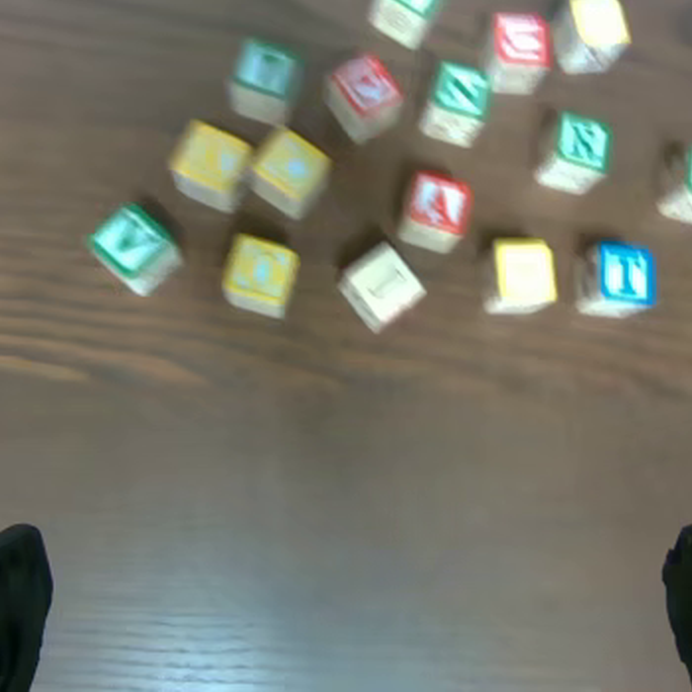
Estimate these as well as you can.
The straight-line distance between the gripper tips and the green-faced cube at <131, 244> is 26.0 cm.
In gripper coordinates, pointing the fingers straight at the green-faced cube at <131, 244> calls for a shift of 10.9 cm to the left and 2.6 cm down.
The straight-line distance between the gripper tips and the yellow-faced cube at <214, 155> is 27.7 cm.
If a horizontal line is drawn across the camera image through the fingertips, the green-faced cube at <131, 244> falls above it.
